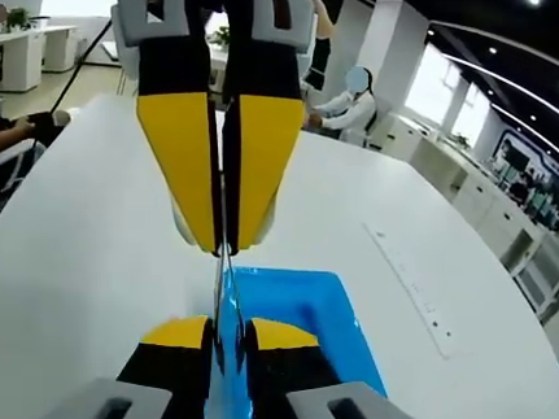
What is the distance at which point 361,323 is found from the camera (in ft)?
1.007

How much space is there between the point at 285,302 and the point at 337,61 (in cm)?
478.5

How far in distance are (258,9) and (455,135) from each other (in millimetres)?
6123

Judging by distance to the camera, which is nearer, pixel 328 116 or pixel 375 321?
pixel 375 321

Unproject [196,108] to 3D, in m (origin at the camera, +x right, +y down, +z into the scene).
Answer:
(-0.023, -0.029, 0.071)

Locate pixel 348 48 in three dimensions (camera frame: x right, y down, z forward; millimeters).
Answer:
(1305, -2733, 4076)

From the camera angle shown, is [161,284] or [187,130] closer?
[187,130]

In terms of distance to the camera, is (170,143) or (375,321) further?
(375,321)

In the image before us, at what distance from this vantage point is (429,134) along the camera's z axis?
284.4 centimetres

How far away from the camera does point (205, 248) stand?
3.00 inches

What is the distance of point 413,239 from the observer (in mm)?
540

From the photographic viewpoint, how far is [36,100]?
6.103 ft

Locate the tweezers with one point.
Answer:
[236,299]

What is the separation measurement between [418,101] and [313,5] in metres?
5.458

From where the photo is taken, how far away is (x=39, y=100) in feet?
6.161

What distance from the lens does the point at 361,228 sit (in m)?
0.489

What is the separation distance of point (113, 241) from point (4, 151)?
1.991 ft

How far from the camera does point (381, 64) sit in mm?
3627
